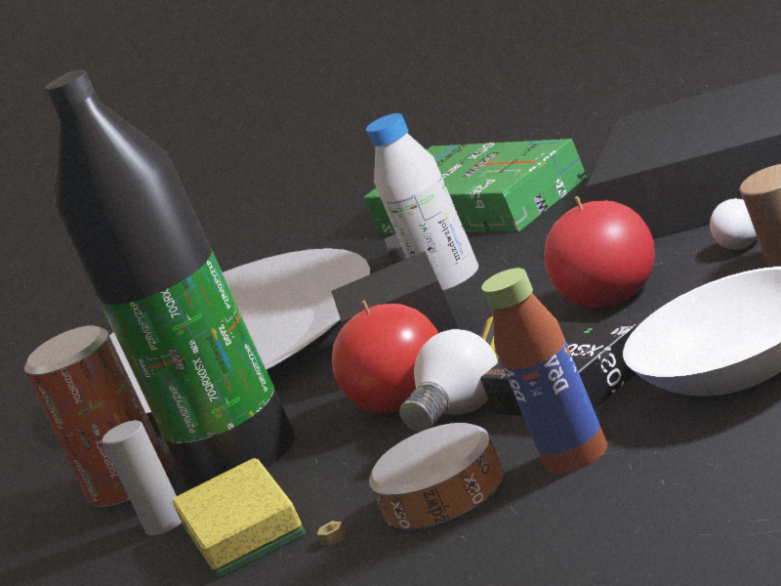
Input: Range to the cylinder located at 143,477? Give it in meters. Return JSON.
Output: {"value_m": 1.99}
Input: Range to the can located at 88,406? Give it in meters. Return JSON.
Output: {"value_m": 2.05}
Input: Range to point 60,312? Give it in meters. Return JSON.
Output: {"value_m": 2.55}
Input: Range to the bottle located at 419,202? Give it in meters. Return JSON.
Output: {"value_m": 2.20}
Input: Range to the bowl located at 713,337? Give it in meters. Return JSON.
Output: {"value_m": 1.92}
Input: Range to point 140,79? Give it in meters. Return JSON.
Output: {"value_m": 3.18}
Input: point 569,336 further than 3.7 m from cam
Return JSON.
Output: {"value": false}
